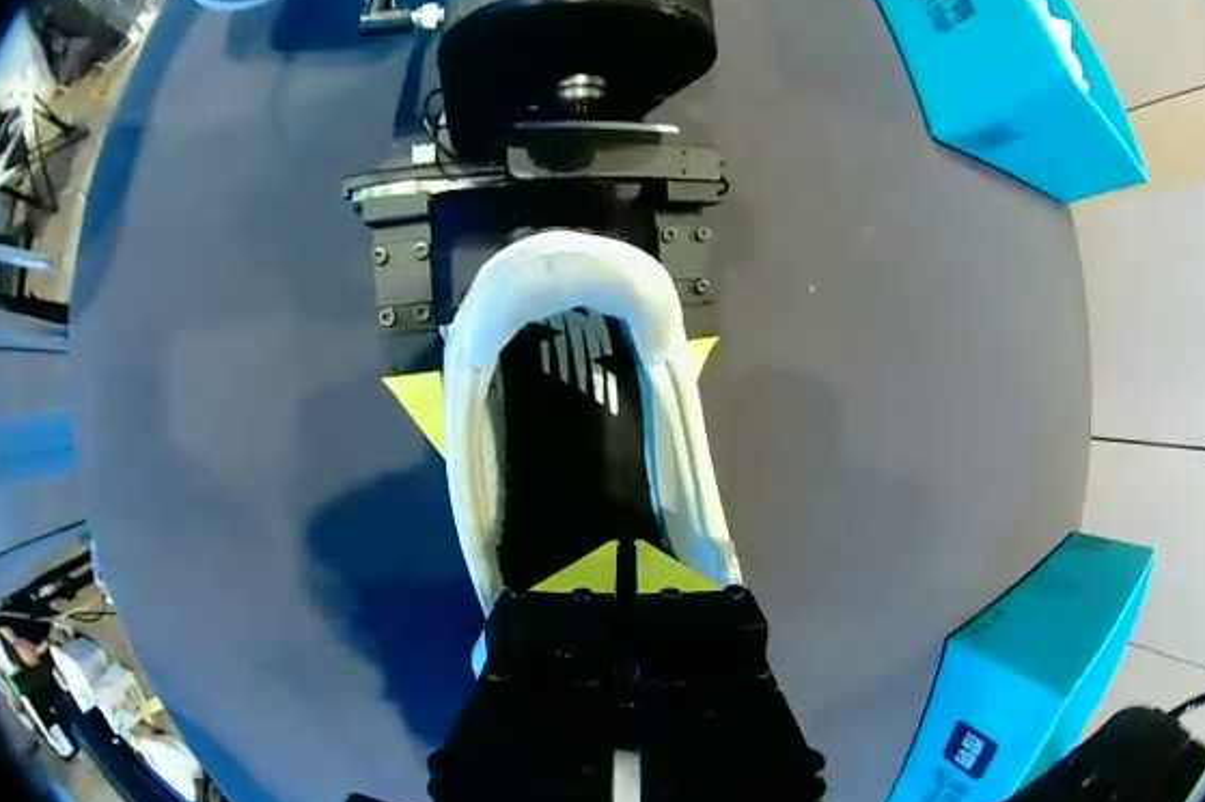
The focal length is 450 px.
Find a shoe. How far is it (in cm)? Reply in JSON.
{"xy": [578, 445], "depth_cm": 16.4}
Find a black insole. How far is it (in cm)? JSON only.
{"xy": [552, 408], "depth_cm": 16.3}
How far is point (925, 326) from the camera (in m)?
0.25
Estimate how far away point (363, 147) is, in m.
0.17
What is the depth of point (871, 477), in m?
0.24
